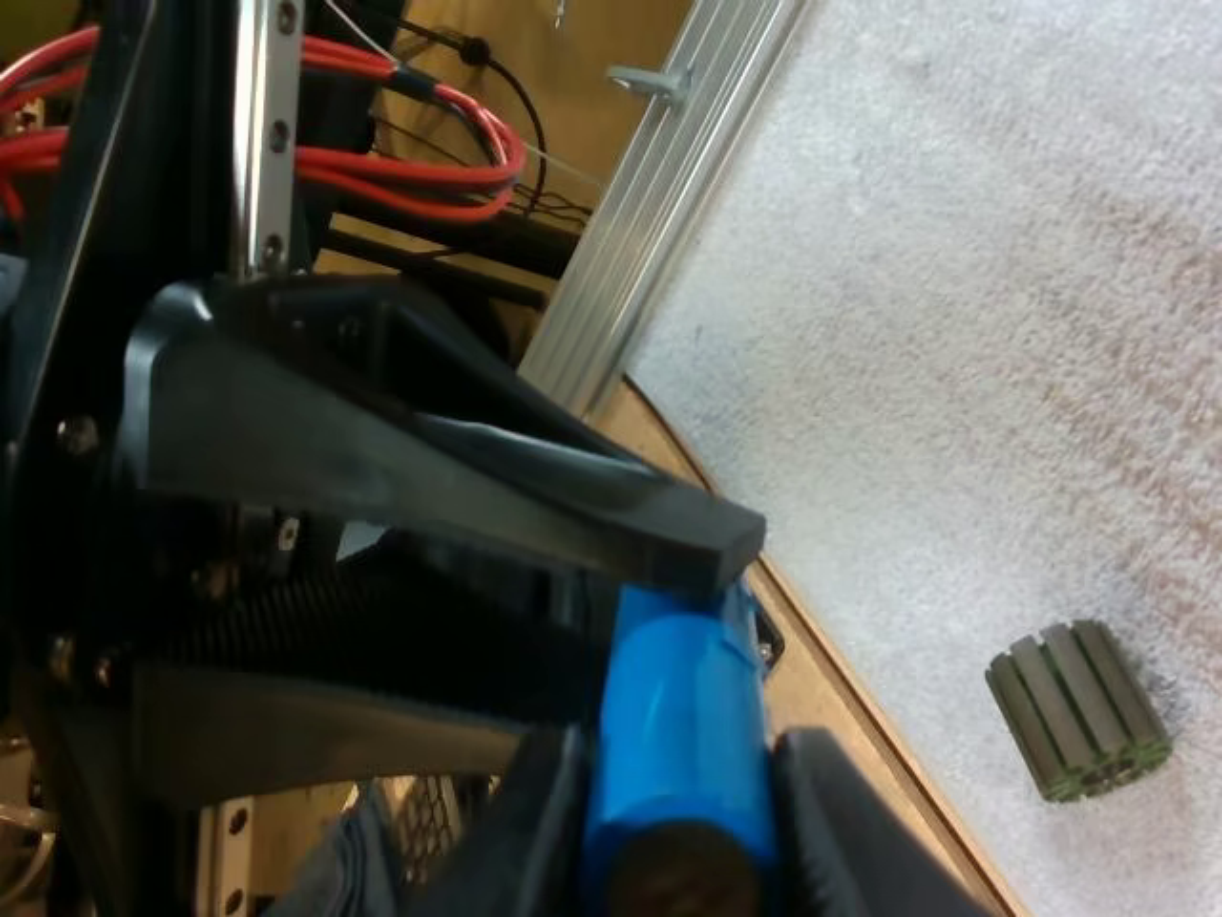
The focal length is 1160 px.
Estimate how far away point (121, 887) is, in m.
0.177
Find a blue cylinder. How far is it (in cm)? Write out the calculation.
Position in the image: (680, 759)
Edges: (596, 751), (765, 748)
Size in pixels = √((765 − 596)² + (751 − 748)²) = 169 px
Actual size ≈ 1.5 cm
Distance from the camera = focal length × actual size ÷ size in pixels = 1160 × 1.5 ÷ 169 = 10.3 cm
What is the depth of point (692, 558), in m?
0.138
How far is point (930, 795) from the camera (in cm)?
41.7
